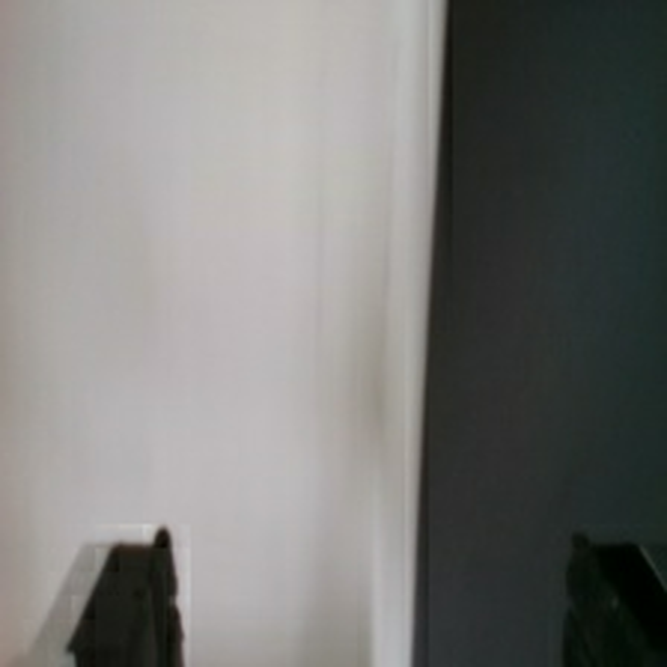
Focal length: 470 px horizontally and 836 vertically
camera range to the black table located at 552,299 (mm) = 205
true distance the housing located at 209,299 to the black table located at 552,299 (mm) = 147
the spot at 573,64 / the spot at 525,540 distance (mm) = 122
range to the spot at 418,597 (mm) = 228
